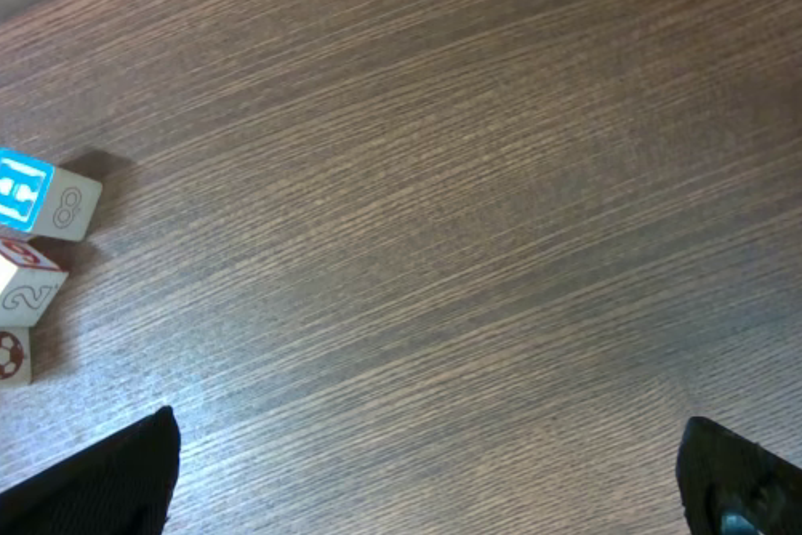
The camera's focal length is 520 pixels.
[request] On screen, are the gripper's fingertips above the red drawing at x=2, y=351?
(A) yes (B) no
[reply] (B) no
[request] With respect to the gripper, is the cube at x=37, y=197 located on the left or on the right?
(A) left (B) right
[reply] (A) left
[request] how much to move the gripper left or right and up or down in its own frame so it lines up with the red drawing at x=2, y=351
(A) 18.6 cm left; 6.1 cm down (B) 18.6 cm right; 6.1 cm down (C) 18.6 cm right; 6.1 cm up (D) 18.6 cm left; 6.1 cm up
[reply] (A) 18.6 cm left; 6.1 cm down
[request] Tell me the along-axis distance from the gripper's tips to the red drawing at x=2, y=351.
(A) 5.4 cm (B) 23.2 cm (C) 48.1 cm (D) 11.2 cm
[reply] (D) 11.2 cm
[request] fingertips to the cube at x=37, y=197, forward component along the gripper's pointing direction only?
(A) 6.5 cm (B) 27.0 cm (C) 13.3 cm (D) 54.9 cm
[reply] (C) 13.3 cm
